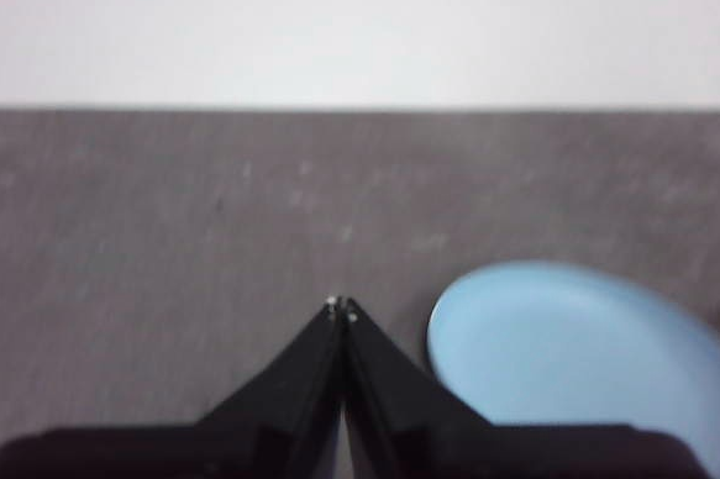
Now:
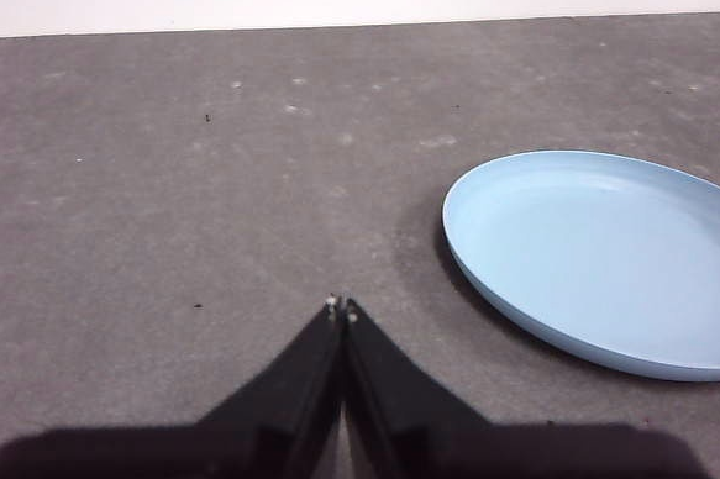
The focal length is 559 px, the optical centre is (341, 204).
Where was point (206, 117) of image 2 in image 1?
[218, 206]
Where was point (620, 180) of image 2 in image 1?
[592, 297]
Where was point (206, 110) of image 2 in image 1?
[218, 197]
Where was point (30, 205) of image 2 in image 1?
[55, 294]
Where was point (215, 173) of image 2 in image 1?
[224, 266]
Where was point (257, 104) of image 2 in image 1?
[265, 192]
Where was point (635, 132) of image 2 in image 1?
[610, 241]
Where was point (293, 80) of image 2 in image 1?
[300, 168]
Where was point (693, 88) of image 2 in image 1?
[667, 195]
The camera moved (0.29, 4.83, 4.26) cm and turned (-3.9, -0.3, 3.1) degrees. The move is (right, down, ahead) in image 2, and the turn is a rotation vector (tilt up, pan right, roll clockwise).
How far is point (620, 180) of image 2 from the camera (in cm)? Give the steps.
In image 1: (592, 297)
Lens distortion: small
With the camera's turn undone = (592, 297) rotated by (3.9, 0.3, -3.1) degrees = (597, 245)
Parallax in y = 245 - 180 = 65 px
Pixels from centre = 245 - 204 = 41 px
Depth = (focal length × move down - pixels from centre × move ahead) / parallax = (559 × 4.83 - 41 × 4.26) / 65 = (2699.97 - 174.66) / 65 = 2525.31 / 65 = 38.9 cm
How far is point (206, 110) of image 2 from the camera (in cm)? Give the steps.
In image 1: (218, 197)
Lens distortion: small
With the camera's turn undone = (218, 197) rotated by (3.9, 0.3, -3.1) degrees = (219, 166)
Parallax in y = 166 - 110 = 56 px
Pixels from centre = 166 - 204 = -38 px
Depth = (focal length × move down - pixels from centre × move ahead) / parallax = (559 × 4.83 - (-38) × 4.26) / 56 = (2699.97 - (-161.88)) / 56 = 2861.85 / 56 = 51.1 cm
